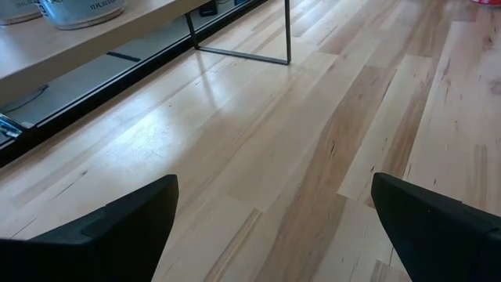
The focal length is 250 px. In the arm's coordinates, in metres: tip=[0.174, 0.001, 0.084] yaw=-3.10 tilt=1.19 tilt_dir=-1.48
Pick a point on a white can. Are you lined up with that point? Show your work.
White can: pixel (72, 14)
Spot straight below the gripper: (283, 278)
Gap right in the image ≈ -0.128 m
Gap up in the image ≈ 0.116 m
Image right, in the arm's axes = (cos(yaw), sin(yaw)) = (cos(-3.10), sin(-3.10)) = (-0.999, -0.042)
Image up, in the arm's axes = (-sin(yaw), cos(yaw)) = (0.042, -0.999)
Move = gap right × image right + gap up × image up = -0.128 × (-0.999, -0.042) + 0.116 × (0.042, -0.999) = (0.133, -0.111) m
New position = tip + move = (0.174, 0.001) + (0.133, -0.111) = (0.307, -0.110) m
Length of the move = √(0.133² + (-0.111)²) = 0.173 m
Lined up (within 0.02 m)? 0.173 ≥ 0.02, so no
